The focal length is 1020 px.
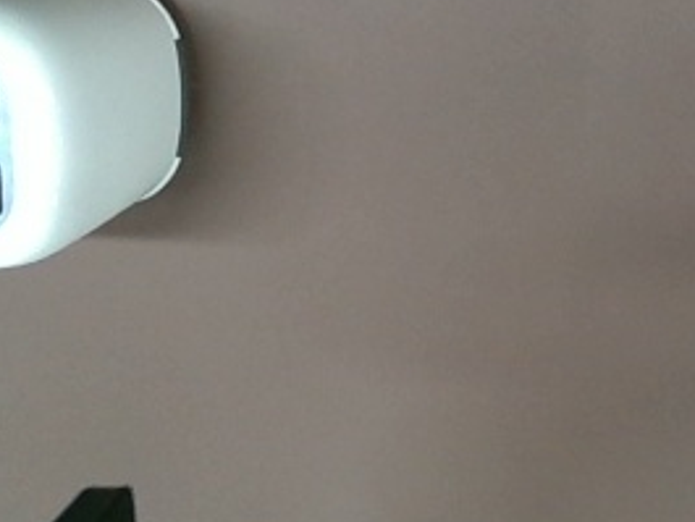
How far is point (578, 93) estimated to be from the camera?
57.7 cm

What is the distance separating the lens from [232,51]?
60.8 cm

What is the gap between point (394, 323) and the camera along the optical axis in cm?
64.5

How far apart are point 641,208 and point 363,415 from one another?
0.731ft

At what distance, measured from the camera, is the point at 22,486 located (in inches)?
28.83

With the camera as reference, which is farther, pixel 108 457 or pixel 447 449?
pixel 108 457

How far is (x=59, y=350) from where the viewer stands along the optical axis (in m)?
0.694

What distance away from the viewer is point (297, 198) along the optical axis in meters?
0.630

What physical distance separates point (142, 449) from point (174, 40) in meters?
0.275

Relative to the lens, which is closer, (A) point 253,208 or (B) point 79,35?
(B) point 79,35

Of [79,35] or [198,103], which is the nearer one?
[79,35]

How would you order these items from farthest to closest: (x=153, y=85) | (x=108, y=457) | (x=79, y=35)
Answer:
(x=108, y=457)
(x=153, y=85)
(x=79, y=35)

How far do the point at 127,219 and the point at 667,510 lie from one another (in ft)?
1.282

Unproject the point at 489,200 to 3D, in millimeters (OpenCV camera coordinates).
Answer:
(86, -37, 608)

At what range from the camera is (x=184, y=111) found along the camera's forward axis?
2.042 feet

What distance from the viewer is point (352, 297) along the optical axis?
2.116 feet

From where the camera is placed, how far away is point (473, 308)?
632 millimetres

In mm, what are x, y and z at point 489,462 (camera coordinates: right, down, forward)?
(93, 130, 665)

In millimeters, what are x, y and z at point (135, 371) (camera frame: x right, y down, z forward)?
(-134, 69, 689)

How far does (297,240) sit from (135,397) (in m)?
0.156

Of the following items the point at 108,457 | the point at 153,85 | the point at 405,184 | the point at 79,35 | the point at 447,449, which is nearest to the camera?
the point at 79,35

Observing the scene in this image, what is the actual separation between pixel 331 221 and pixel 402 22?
0.426 ft

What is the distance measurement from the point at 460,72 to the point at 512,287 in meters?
0.137
